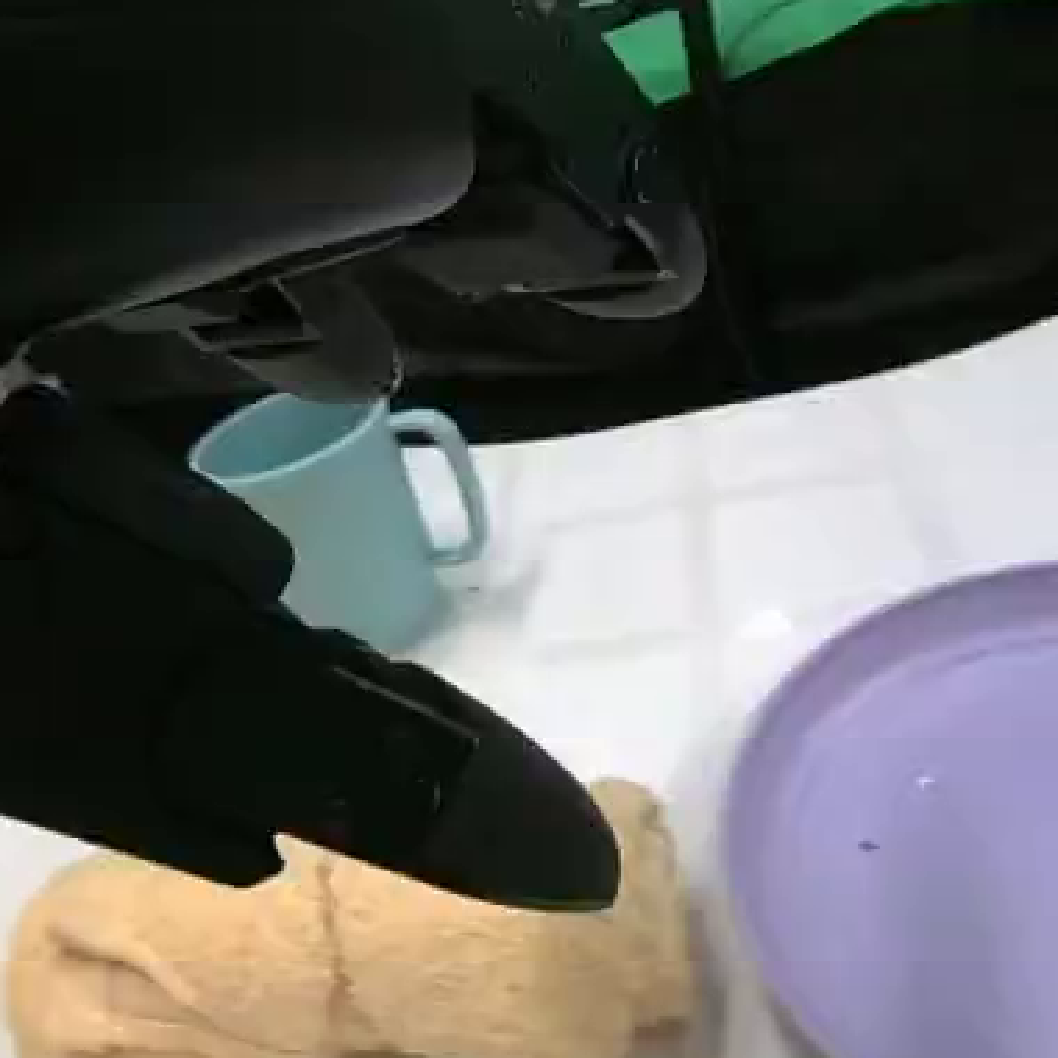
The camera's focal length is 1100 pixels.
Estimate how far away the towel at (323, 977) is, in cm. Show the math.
Real size ≈ 17.1 cm
Endpoints: (9, 1025), (687, 922)
Size in the image = √((687 − 9)² + (1025 − 922)²) = 686 px
Distance = focal length × real size ÷ size in the image = 1100 × 17.1 ÷ 686 = 27.4 cm
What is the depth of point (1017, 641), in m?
0.337
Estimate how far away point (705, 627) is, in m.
0.407
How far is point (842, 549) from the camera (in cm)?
42.1
